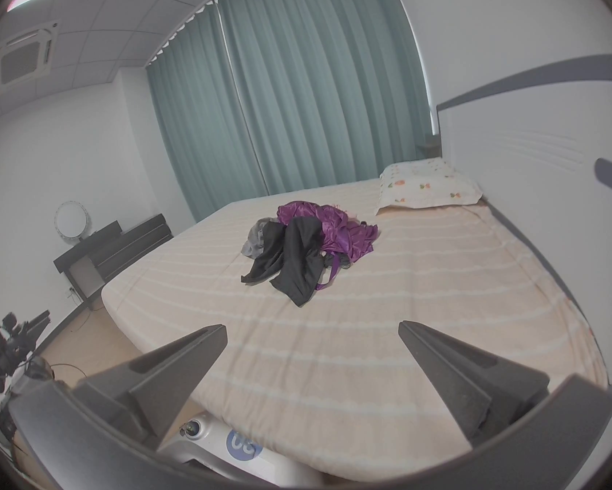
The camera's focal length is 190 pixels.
Tell me the distance from the viewpoint to the spot at pixel (190, 217). Give it in m. Answer in a sentence. The spot at pixel (190, 217) sits 2.77 metres from the camera.
Work out whether the spot at pixel (245, 141) or the spot at pixel (368, 97) is the more distant one. Answer in a sentence. Between the spot at pixel (245, 141) and the spot at pixel (368, 97), the one lying at greater depth is the spot at pixel (245, 141).
Looking at this photo, is the spot at pixel (195, 165) farther from the camera than the spot at pixel (209, 126)? Yes
Find the depth of the spot at pixel (392, 78). Give it in m. Answer in a sentence. Along the camera's viewing axis, the spot at pixel (392, 78) is 1.08 metres out.
I need the actual distance from the spot at pixel (249, 128) to the spot at pixel (190, 217), not the on-screen one. Give it in m. Answer in a sentence. The spot at pixel (249, 128) and the spot at pixel (190, 217) sit about 1.83 metres from each other.
